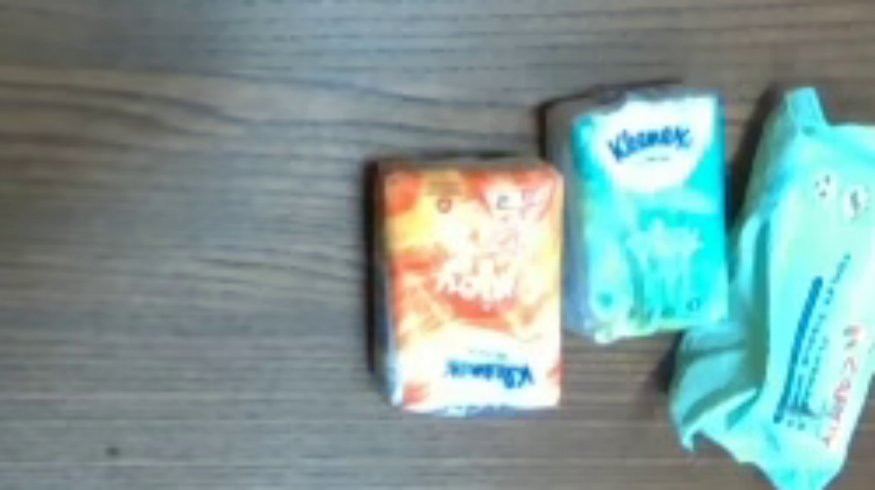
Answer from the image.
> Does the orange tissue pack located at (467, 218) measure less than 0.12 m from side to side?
Yes.
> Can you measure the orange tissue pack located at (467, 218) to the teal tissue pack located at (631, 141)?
~0.056 m.
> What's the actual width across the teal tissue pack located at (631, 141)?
~0.048 m.
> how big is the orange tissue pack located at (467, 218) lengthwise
~0.076 m.
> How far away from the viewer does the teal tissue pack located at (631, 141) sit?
~0.340 m.
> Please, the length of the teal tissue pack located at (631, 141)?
~0.074 m.
